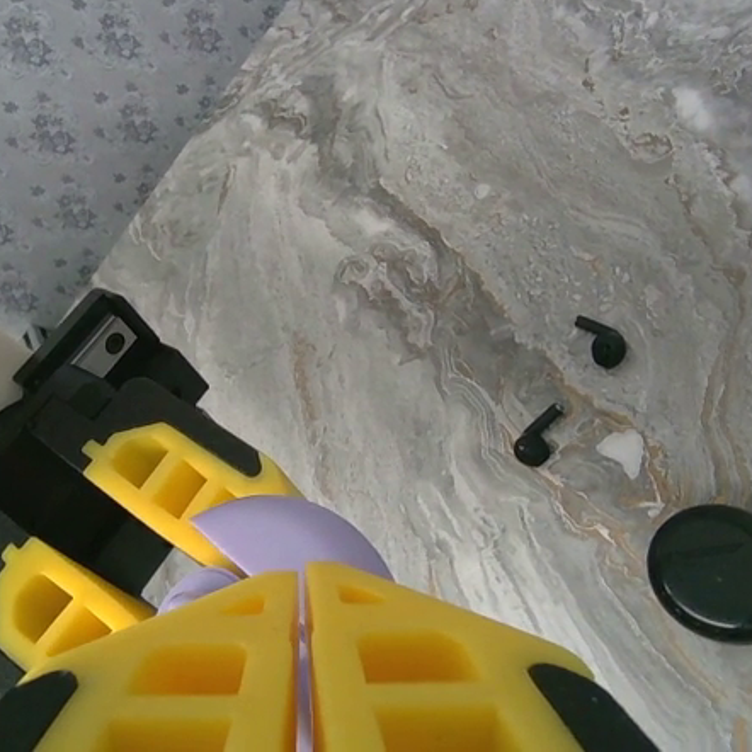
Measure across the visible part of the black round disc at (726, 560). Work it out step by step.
Real size ~ 4.7 cm
Edge pixels: (726, 506), (726, 640)
Size in the image = 640 - 506 = 134 px
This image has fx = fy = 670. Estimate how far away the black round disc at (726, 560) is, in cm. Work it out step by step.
Depth = focal length * real size / size in the image = 670 * 4.7 / 134 = 23.5 cm
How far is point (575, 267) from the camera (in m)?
0.343
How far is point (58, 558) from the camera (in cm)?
13.5
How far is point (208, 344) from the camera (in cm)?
52.3
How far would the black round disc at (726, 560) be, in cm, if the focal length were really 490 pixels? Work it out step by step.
Depth = focal length * real size / size in the image = 490 * 4.7 / 134 = 17.2 cm
